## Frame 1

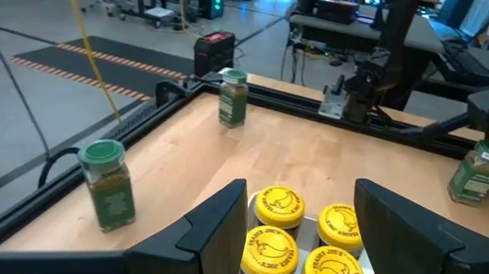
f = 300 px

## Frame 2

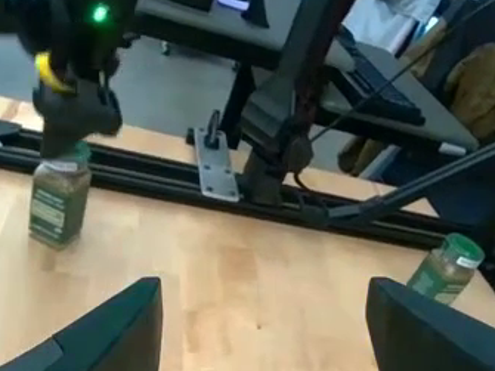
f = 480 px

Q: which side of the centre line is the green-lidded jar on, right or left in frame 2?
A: left
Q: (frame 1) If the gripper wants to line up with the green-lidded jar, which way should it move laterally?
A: left
